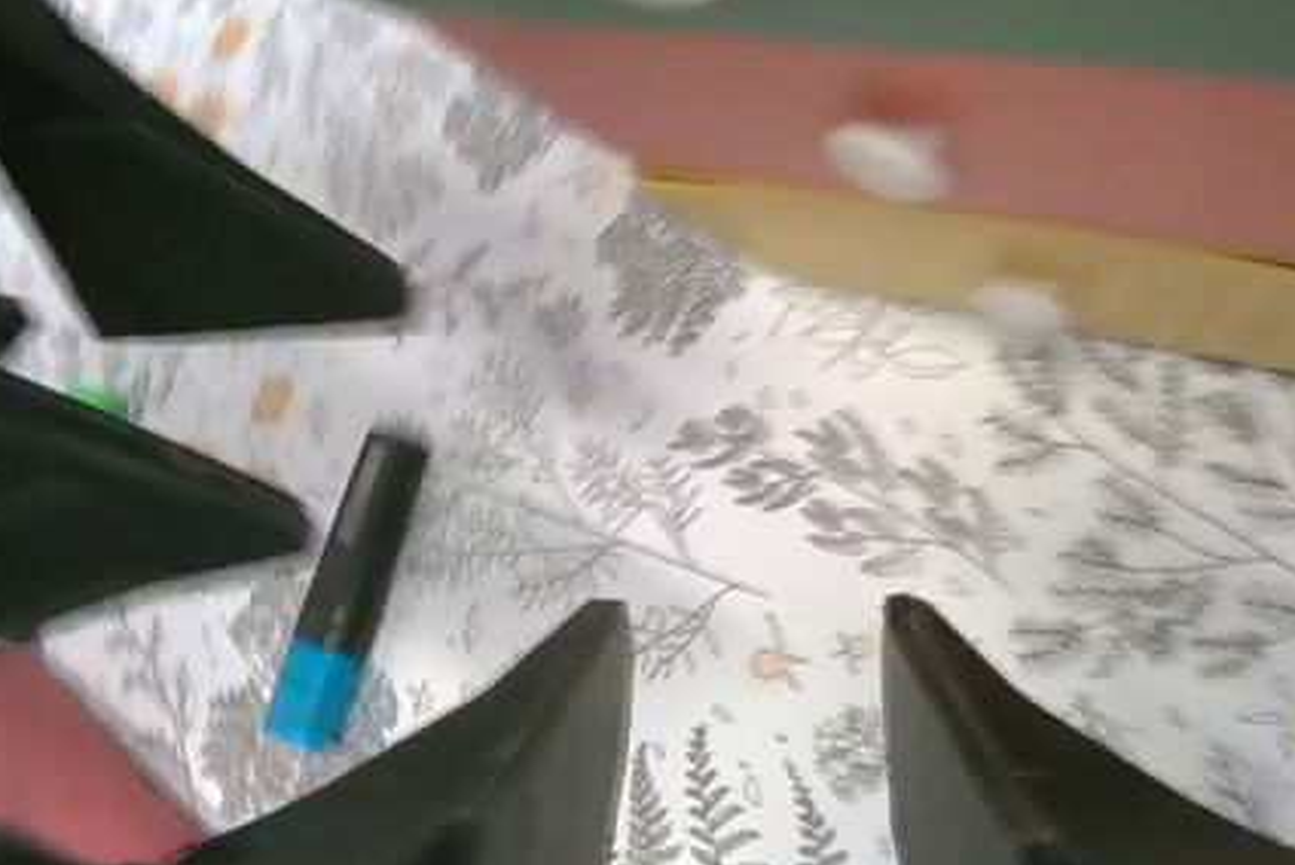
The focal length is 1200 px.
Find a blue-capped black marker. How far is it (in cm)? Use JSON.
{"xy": [346, 597], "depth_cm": 38.8}
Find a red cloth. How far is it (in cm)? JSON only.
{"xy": [1, 747], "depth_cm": 44.6}
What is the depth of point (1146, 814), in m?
0.081
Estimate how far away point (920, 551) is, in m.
0.310
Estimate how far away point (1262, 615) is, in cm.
26.8
